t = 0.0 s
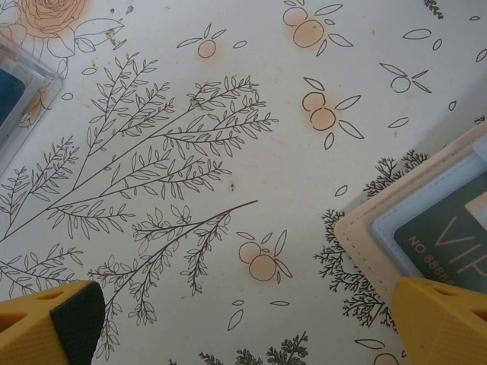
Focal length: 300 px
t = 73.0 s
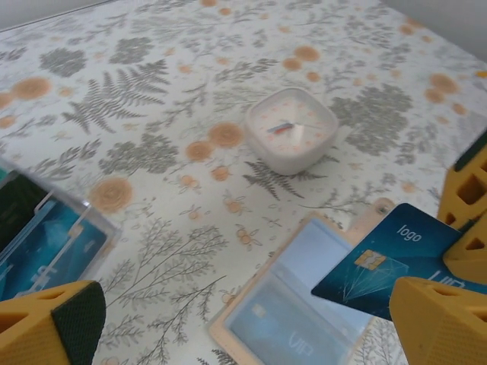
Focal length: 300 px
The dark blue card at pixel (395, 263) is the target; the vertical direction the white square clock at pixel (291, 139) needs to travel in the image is down.
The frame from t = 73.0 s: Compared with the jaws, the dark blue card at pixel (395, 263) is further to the right in the image.
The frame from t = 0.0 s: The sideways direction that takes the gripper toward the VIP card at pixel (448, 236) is right.
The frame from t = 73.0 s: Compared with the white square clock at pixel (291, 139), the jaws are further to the left in the image.
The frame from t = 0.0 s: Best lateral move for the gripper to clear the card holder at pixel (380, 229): left.
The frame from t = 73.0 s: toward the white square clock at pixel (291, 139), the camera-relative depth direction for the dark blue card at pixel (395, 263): farther
